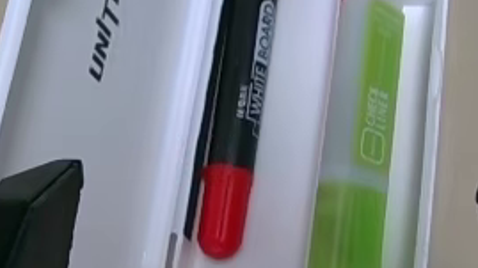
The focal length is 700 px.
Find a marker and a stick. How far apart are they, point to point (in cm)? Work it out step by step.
Marker: at (244, 103), depth: about 26.4 cm
Stick: at (361, 155), depth: about 24.3 cm
Gap in the image plane: about 4.5 cm
Depth gap = 26.4 - 24.3 = 2.1 cm
Total distance = sqrt(gap in the image plane^2 + depth gap^2) = sqrt(4.5^2 + 2.1^2) = 5.0 cm
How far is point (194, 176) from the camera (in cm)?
26.4
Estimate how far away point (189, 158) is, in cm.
26.4
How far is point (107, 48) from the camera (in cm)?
23.9
